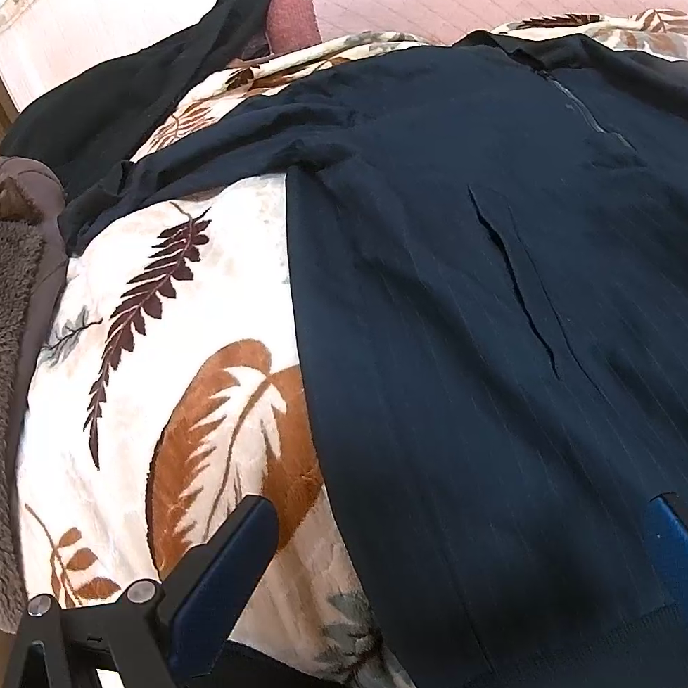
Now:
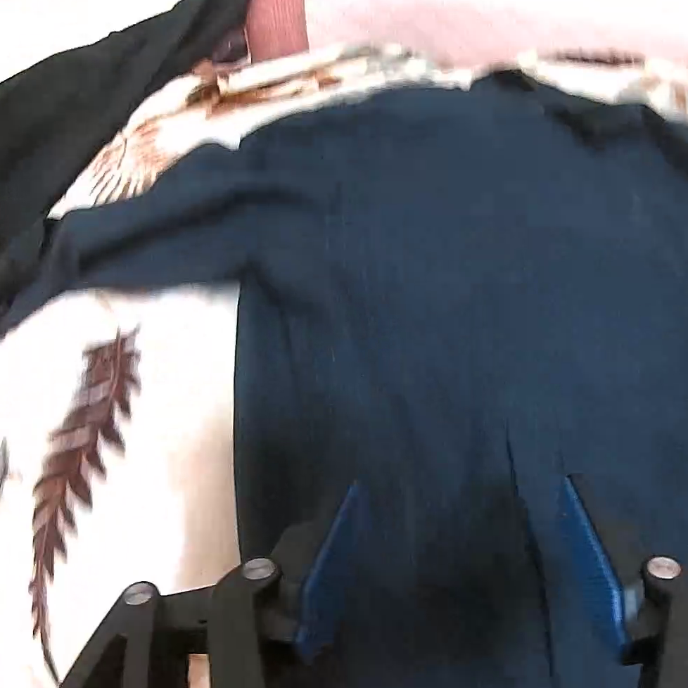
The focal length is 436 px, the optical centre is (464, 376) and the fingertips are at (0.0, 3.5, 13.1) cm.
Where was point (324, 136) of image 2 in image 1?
[338, 87]
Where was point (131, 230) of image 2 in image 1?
[201, 150]
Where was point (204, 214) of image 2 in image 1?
[257, 132]
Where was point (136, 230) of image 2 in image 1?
[205, 149]
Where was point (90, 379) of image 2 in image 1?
[164, 248]
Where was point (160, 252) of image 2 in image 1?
[223, 162]
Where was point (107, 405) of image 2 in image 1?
[179, 259]
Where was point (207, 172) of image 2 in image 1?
[256, 109]
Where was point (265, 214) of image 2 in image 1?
[303, 128]
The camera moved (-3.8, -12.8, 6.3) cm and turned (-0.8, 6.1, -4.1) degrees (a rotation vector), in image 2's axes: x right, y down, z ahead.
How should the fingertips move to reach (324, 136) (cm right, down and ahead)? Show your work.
Match in image 1: (338, 87)
Lens distortion: too large to triangulate
Depth by eye ≈ 26.5 cm
Right of the camera ≈ -10.0 cm
Down from the camera ≈ -17.2 cm
Offset = (right, down, depth) − fingertips = (-10.0, -17.2, 26.5) − (0.0, 3.5, 13.1) = (-10.0, -20.7, 13.4) cm
Would closing now pinch that exact spot? no
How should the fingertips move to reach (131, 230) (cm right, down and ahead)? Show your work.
Match in image 1: (201, 150)
Lens distortion: too large to triangulate
Depth by eye ≈ 20.3 cm
Right of the camera ≈ -21.0 cm
Down from the camera ≈ -9.2 cm
Offset = (right, down, depth) − fingertips = (-21.0, -9.2, 20.3) − (0.0, 3.5, 13.1) = (-21.0, -12.7, 7.2) cm
Would closing now pinch that exact spot? no
